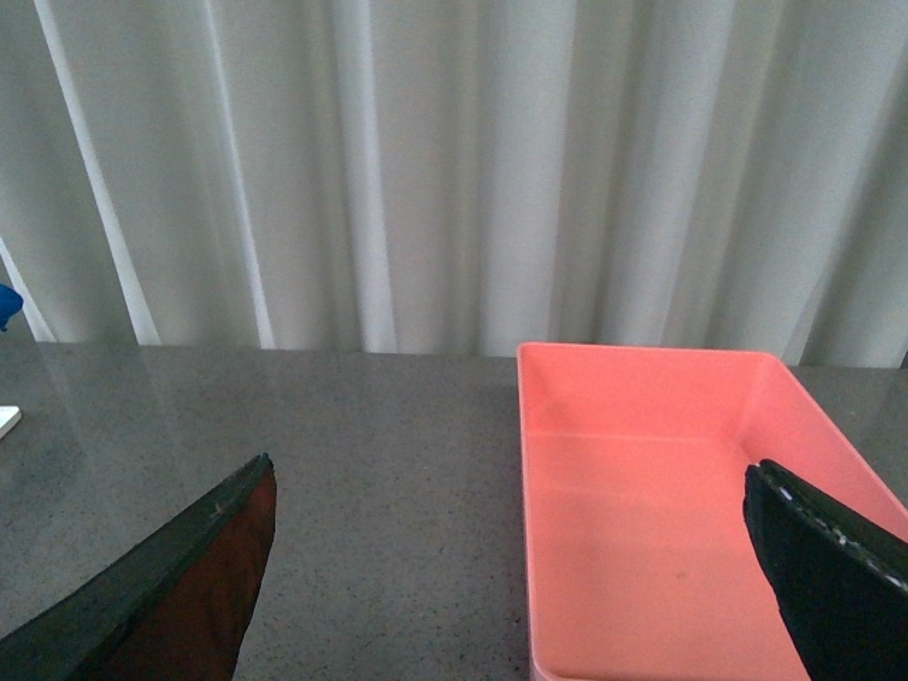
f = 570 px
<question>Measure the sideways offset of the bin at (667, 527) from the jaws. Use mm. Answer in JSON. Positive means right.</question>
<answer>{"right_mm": 168}</answer>
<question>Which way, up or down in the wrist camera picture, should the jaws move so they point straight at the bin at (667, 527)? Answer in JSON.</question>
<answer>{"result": "down"}</answer>
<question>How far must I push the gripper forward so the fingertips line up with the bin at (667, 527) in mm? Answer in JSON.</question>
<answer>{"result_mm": 254}</answer>
